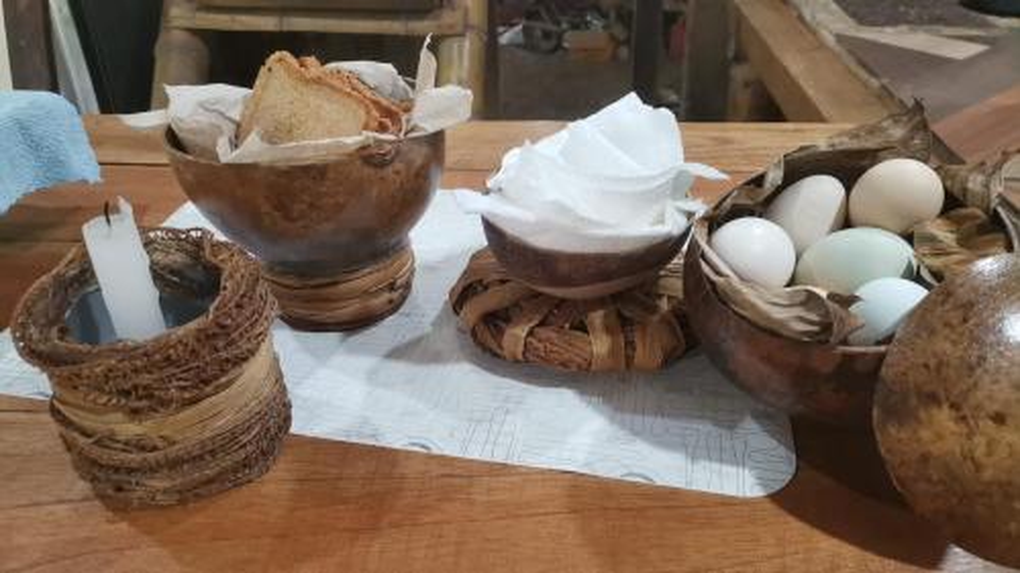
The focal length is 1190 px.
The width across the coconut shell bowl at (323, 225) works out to 12.5 cm.
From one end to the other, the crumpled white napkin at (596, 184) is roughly 13.7 cm.
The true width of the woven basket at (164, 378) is 12.3 cm.
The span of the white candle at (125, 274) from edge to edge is 2.3 cm.
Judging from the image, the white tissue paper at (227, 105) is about 16.2 cm long.
